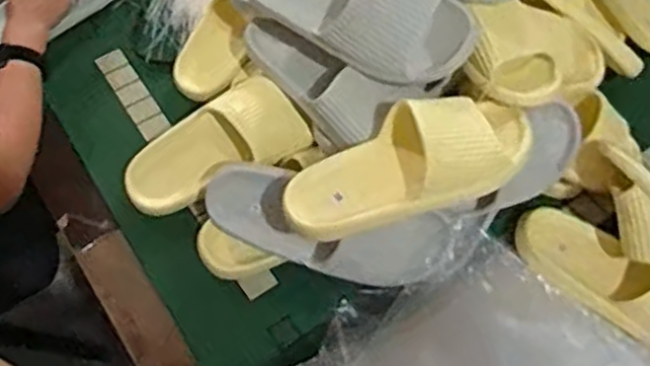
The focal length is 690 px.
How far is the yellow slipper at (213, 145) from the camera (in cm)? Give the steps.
Edge pixels: (124, 189), (294, 105)
Actual size across the line of sight ≈ 23.1 cm
Size in the image = √((294 - 124)² + (189 - 105)²) = 190 px
Depth = focal length · actual size / size in the image = 690 · 23.1 / 190 = 83.9 cm
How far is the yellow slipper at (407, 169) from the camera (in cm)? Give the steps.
Edge pixels: (282, 199), (530, 128)
Actual size across the line of sight ≈ 26.2 cm
Size in the image = √((530 - 282)² + (199 - 128)²) = 258 px
Depth = focal length · actual size / size in the image = 690 · 26.2 / 258 = 70.1 cm
